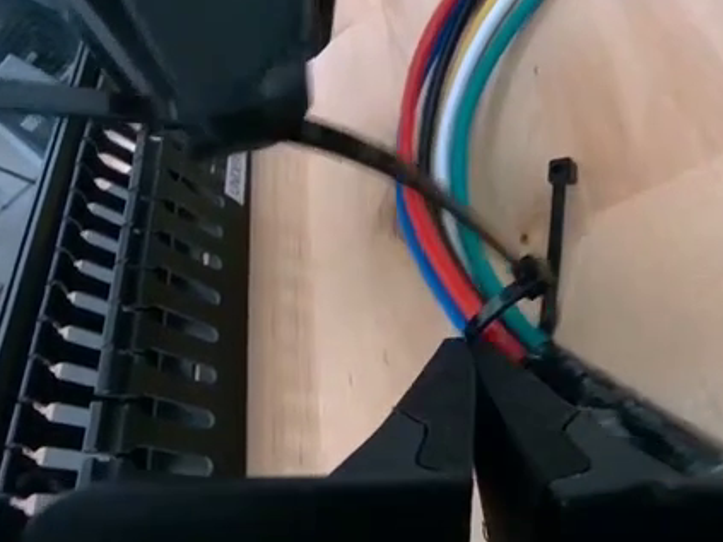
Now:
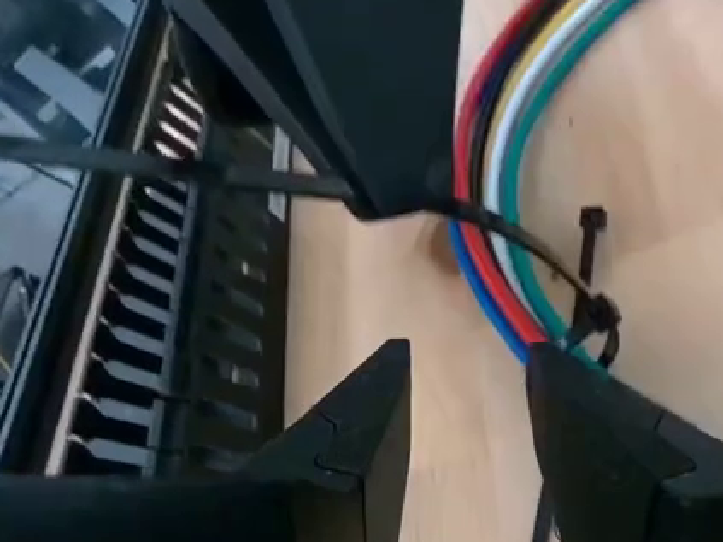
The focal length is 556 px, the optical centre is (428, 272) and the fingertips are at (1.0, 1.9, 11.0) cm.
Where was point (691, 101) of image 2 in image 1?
[665, 36]
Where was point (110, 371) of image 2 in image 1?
[57, 374]
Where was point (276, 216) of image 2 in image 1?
[232, 198]
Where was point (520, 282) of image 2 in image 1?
[465, 250]
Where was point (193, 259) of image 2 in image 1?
[134, 242]
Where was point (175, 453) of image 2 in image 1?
[116, 457]
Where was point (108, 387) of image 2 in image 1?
[55, 391]
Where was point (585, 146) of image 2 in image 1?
[552, 95]
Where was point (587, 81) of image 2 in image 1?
[552, 27]
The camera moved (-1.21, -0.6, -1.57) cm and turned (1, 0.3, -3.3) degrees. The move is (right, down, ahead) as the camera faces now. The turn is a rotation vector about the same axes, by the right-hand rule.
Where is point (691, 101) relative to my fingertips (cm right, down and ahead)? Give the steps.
Same point in image 1: (665, 36)
Lens distortion: small
Without the rotation = (665, 36) rotated by (-1, -0.3, 3.3) degrees = (673, 62)
Parallax in y = 62 - 101 = -39 px
Pixels from centre = 62 - 272 = -210 px
Depth = (focal length * move down - pixels from centre * move ahead) / parallax = (556 * (-0.6) - (-210) * (-1.57)) / (-39) = (-333.6 - 329.7) / (-39) = -663.3 / (-39) = 17.0 cm
Right of the camera = (x - centre x) * depth / focal length = (691 - 428) * 17.0 / 556 = 8.0 cm
Down from the camera = (y - centre y) * depth / focal length = (101 - 272) * 17.0 / 556 = -5.2 cm
Offset = (right, down, depth) - fingertips = (8.0, -5.2, 17.0) - (1.0, 1.9, 11.0) = (7.0, -7.1, 6.0) cm
Between the fingers? no
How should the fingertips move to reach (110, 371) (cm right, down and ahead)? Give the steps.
Same point in image 1: (57, 374)
Lens distortion: small
Without the rotation = (57, 374) rotated by (-1, -0.3, 3.3) degrees = (46, 363)
Parallax in x = 46 - 110 = -64 px
Pixels from centre = 46 - 428 = -382 px
Depth = (focal length * move right - pixels from centre * move ahead) / parallax = (556 * (-1.21) - (-382) * (-1.57)) / (-64) = (-672.76 - 599.74) / (-64) = -1272.5 / (-64) = 19.9 cm
Right of the camera ≈ -11.6 cm
Down from the camera ≈ 3.6 cm
Offset = (right, down, depth) - fingertips = (-11.6, 3.6, 19.9) - (1.0, 1.9, 11.0) = (-12.6, 1.7, 8.9) cm
Between the fingers? no
